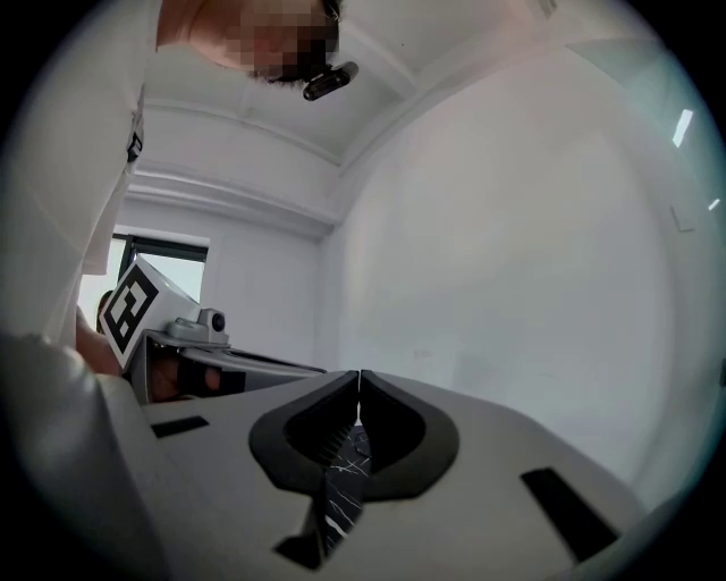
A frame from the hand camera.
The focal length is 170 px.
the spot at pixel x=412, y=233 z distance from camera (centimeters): 91.1
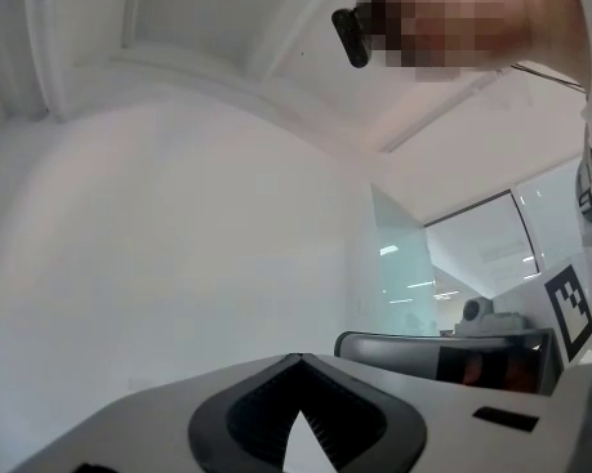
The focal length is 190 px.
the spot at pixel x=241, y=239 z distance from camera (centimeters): 83.6
